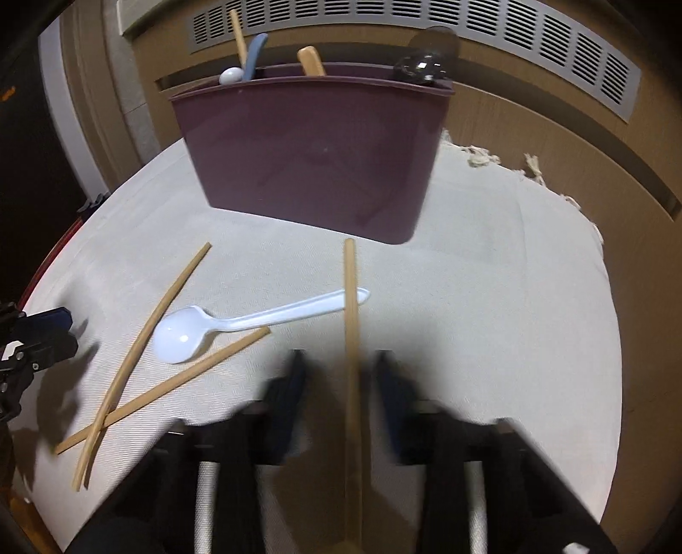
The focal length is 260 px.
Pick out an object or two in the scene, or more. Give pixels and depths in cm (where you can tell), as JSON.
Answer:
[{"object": "white plastic spoon", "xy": [239, 326], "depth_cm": 13.5}, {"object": "blue spoon", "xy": [256, 53]}, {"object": "wooden spoon", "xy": [311, 62]}, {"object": "purple caddy", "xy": [316, 171], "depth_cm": 14.2}, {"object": "single chopstick", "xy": [352, 341], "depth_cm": 13.2}]

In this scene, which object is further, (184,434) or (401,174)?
(401,174)

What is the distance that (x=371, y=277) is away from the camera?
0.511 ft

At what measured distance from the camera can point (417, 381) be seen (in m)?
0.120

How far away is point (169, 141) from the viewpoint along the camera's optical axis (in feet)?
1.366

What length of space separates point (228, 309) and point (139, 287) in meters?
0.085

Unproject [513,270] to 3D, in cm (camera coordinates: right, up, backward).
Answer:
(12.5, 1.3, -15.9)

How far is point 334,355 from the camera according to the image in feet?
0.423

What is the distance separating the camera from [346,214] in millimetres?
161

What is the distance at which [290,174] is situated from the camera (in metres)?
0.149

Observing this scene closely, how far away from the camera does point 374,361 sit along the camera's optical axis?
12.6cm

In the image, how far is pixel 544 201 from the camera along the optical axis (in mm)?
202

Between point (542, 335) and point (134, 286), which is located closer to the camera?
point (542, 335)

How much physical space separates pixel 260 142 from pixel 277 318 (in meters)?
0.104

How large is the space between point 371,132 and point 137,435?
0.204 meters

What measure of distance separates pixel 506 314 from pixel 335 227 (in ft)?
0.412

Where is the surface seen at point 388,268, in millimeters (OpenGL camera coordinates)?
(30, 12, -160)

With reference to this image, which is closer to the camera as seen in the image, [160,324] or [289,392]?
[289,392]
